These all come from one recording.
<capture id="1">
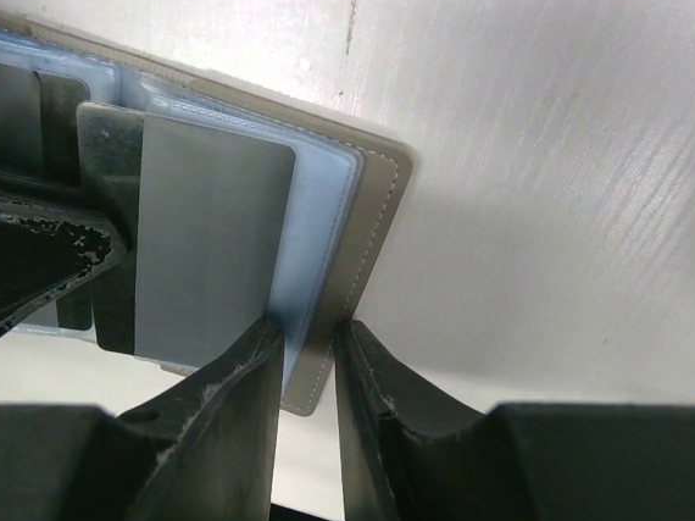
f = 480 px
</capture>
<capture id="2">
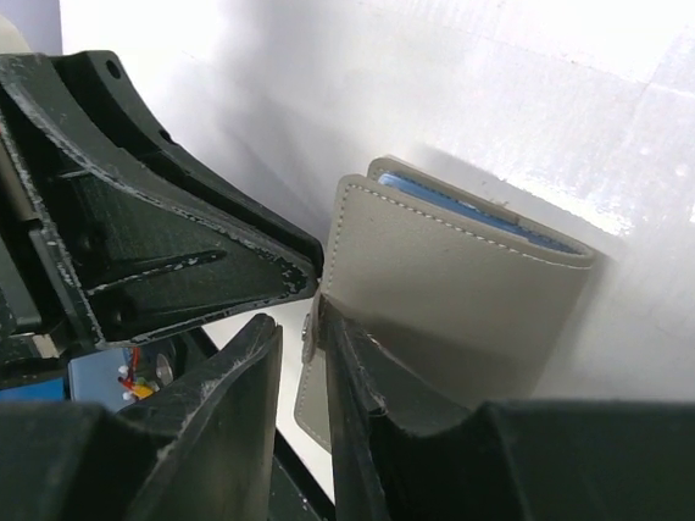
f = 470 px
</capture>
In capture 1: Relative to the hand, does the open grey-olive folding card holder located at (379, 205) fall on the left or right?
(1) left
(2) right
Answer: 2
